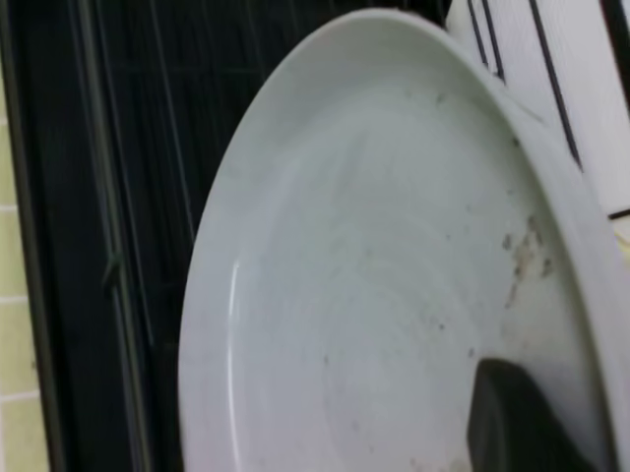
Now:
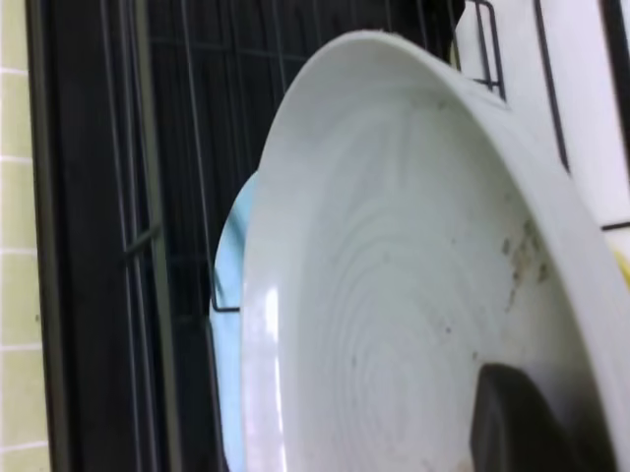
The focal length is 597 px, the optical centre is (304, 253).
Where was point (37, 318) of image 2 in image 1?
[33, 364]
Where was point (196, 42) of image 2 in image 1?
[173, 68]
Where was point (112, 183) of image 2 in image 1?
[98, 219]
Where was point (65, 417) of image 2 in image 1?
[68, 463]
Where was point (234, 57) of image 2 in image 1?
[214, 78]
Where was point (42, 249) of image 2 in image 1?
[32, 294]
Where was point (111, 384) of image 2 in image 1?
[113, 425]
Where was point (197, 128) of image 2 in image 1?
[181, 154]
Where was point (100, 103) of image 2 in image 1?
[79, 141]
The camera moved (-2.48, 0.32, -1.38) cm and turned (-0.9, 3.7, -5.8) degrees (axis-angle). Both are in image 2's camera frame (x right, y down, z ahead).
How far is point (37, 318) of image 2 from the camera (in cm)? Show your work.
Match in image 1: (33, 364)
Lens distortion: small
With the camera's turn undone = (33, 364) rotated by (0.9, -3.7, 5.8) degrees = (-24, 327)
Shift in x = -24 - 37 = -61 px
Pixels from centre = -24 - 304 = -328 px
Depth = (focal length * move right - pixels from centre * move ahead) / shift = (597 * (-2.48) - (-328) * (-1.38)) / (-61) = (-1480.56 - 452.64) / (-61) = -1933.2 / (-61) = 31.7 cm
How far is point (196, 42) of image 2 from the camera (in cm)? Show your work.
Match in image 1: (173, 68)
Lens distortion: small
With the camera's turn undone = (173, 68) rotated by (0.9, -3.7, 5.8) degrees = (152, 40)
Shift in x = 152 - 196 = -44 px
Pixels from centre = 152 - 304 = -152 px
Depth = (focal length * move right - pixels from centre * move ahead) / shift = (597 * (-2.48) - (-152) * (-1.38)) / (-44) = (-1480.56 - 209.76) / (-44) = -1690.32 / (-44) = 38.4 cm
